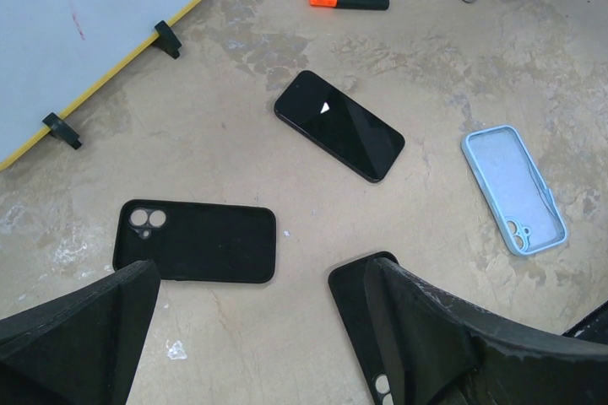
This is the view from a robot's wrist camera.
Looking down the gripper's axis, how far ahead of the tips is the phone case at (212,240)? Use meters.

0.133

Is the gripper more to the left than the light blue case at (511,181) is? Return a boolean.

true

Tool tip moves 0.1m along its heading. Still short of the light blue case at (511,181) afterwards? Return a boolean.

true

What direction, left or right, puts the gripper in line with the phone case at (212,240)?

left

